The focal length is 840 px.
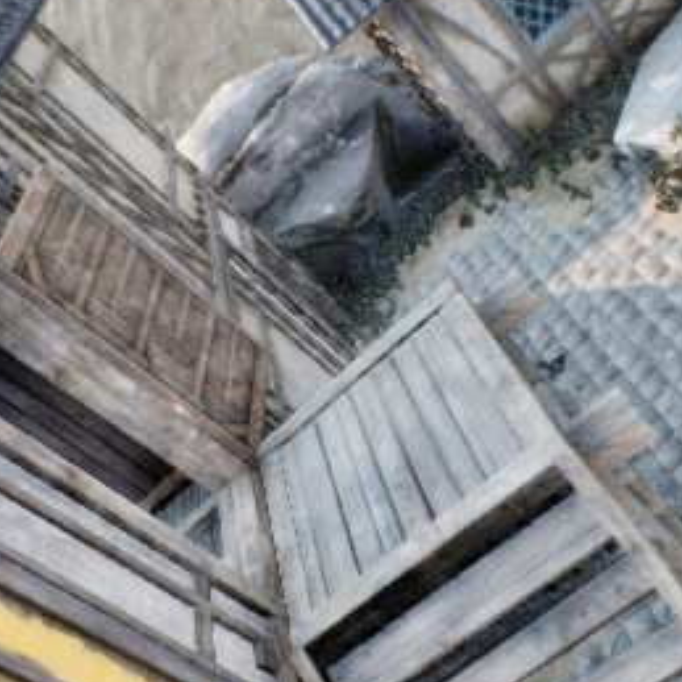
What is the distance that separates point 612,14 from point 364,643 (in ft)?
30.9

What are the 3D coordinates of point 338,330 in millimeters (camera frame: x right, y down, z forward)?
(-86, -93, 11984)

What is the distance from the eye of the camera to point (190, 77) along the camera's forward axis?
127 feet

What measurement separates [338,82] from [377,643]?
10158mm

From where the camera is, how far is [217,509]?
599 cm

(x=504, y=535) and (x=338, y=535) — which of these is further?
(x=338, y=535)

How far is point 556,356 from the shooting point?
9161 mm

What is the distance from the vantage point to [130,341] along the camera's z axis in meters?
5.36

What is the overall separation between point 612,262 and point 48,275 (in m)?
6.46

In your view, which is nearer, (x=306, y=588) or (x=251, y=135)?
(x=306, y=588)

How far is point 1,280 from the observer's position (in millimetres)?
4810

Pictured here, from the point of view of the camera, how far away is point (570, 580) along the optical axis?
452 cm

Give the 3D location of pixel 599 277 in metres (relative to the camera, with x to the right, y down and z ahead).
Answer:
(2.71, -0.62, 9.51)

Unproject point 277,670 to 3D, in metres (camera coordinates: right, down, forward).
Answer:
(-0.34, 1.74, 4.25)

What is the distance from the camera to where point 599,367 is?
8653 mm

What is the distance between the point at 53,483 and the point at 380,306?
8.68 metres

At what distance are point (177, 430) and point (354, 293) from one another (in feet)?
24.0

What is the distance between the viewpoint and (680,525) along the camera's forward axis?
6547 mm

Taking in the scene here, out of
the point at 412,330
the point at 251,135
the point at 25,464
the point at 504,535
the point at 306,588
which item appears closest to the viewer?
the point at 25,464

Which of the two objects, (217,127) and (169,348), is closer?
(169,348)

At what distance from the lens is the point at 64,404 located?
6.01m

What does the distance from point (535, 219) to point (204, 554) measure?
25.3ft

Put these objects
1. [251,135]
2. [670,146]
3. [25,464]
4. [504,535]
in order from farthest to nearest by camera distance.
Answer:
1. [251,135]
2. [670,146]
3. [504,535]
4. [25,464]
